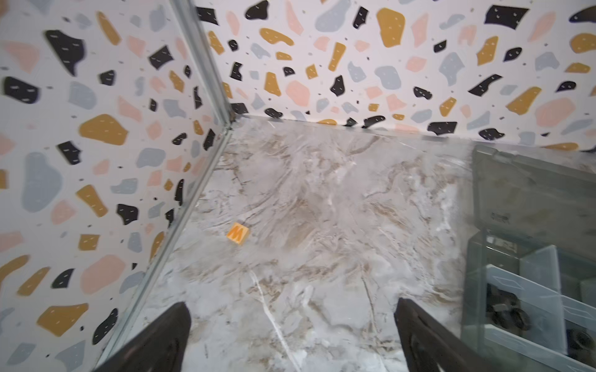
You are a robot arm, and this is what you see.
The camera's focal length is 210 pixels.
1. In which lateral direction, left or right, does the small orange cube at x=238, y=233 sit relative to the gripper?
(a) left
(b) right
a
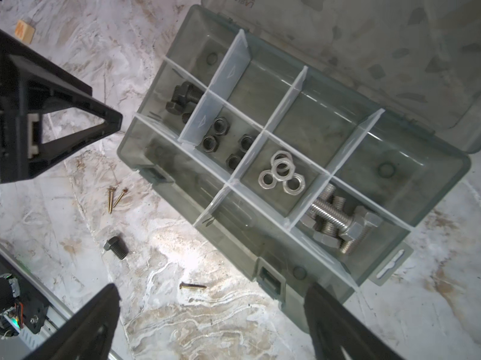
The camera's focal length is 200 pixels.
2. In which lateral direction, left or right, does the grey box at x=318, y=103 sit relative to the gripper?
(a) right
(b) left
a
